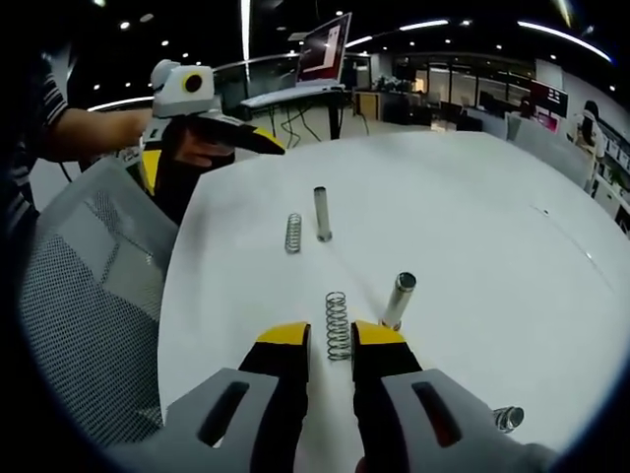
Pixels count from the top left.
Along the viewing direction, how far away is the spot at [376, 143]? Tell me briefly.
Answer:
49.2 cm.
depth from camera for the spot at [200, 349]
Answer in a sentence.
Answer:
It's roughly 12.9 cm from the lens.
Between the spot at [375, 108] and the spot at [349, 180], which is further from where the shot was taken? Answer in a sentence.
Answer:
The spot at [375, 108] is further.
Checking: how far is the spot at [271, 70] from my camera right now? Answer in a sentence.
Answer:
The depth is 403.6 cm.
